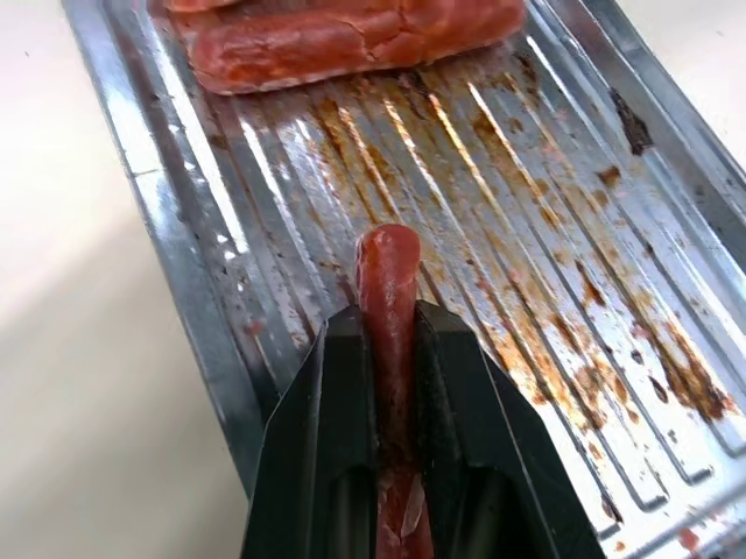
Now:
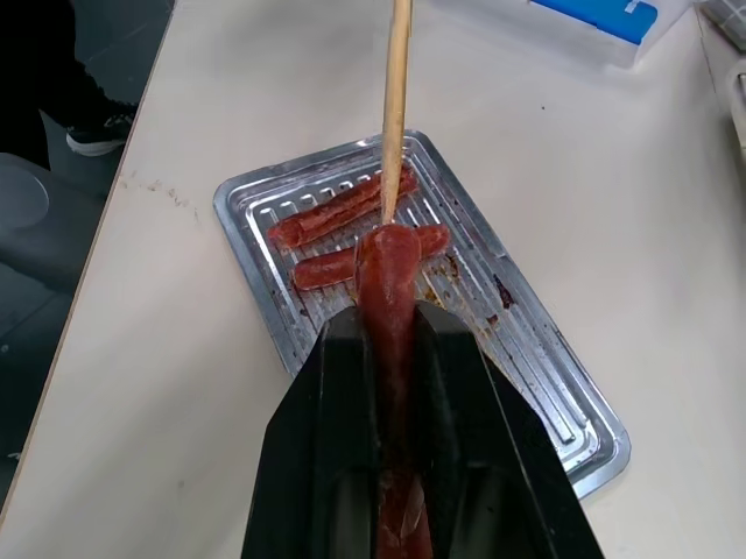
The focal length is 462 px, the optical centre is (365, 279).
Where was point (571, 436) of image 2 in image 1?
out of view
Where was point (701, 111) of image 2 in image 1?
out of view
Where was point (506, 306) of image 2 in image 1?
[637, 151]
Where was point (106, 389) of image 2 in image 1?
out of view
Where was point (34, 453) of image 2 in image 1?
out of view
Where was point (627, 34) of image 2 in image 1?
out of view
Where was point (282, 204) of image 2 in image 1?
out of view
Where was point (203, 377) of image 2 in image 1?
out of view
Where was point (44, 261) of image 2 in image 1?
out of view
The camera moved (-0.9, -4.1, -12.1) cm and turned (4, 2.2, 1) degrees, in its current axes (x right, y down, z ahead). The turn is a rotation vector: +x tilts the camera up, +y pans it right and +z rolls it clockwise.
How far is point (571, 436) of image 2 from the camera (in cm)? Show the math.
Match in image 1: out of view, so can't triangulate
Depth by eye ≈ 22.4 cm
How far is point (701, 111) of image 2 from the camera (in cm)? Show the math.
Match in image 1: out of view, so can't triangulate
Depth by eye ≈ 32.6 cm
